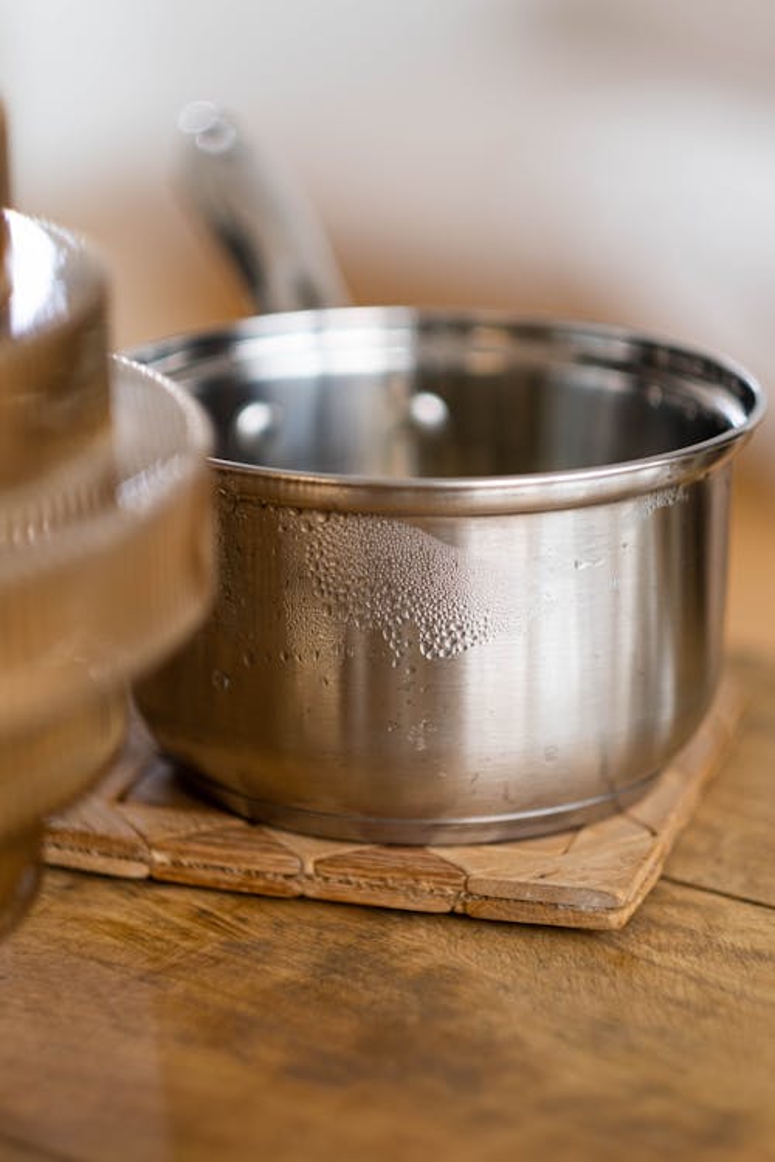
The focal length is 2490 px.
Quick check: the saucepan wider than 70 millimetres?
Yes.
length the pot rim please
160 millimetres.
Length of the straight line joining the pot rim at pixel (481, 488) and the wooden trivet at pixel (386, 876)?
107 millimetres.
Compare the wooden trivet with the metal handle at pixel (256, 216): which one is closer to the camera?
The wooden trivet.
